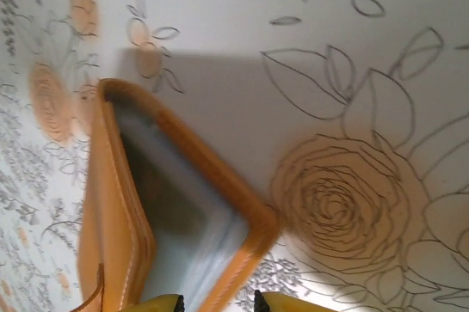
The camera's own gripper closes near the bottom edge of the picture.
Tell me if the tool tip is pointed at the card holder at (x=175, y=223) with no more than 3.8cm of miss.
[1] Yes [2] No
[1] Yes
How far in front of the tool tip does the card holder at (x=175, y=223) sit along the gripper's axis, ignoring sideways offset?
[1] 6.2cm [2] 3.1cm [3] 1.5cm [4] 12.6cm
[2] 3.1cm
